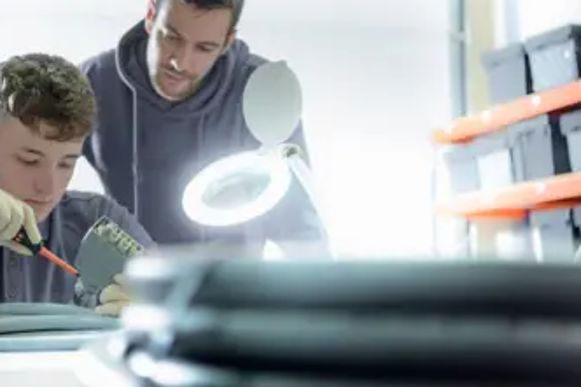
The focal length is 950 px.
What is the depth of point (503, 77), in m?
2.354
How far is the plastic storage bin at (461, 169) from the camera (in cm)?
254.1
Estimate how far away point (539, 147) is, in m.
2.289
